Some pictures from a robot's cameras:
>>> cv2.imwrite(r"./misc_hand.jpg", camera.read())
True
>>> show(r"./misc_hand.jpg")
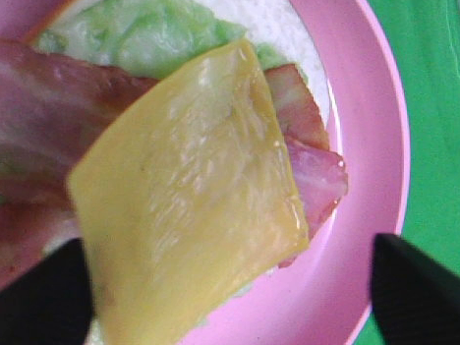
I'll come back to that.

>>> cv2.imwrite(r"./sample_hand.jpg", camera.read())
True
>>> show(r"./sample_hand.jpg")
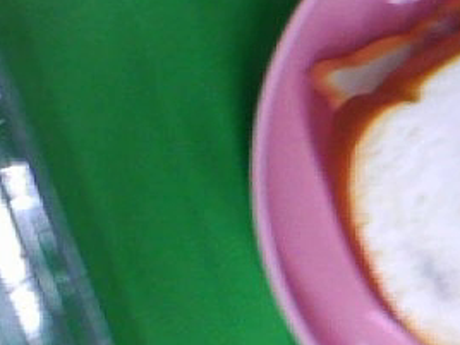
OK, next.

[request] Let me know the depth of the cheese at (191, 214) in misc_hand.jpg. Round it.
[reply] 15 cm
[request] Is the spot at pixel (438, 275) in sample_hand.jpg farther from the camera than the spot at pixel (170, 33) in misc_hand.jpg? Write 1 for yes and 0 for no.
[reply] 1
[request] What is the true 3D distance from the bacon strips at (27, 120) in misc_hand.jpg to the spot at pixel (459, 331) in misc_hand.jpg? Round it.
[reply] 12 cm
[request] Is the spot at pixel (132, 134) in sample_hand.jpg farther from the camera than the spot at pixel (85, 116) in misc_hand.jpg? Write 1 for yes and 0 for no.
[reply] 1
